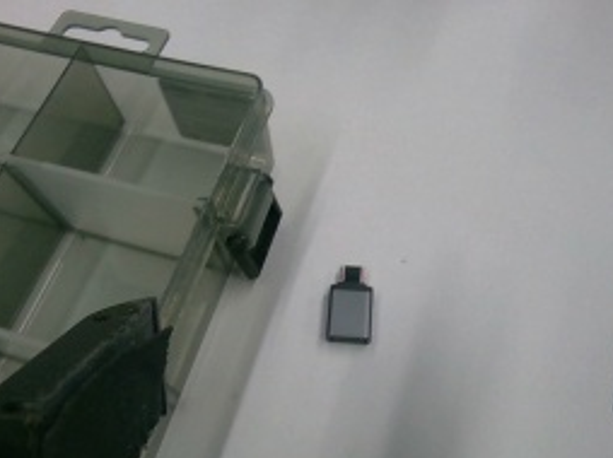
### I'd like to know the width of the adapter. Report lengths in cm.
1.4

### How far off is the adapter from whoever took this picture in cm?
17.2

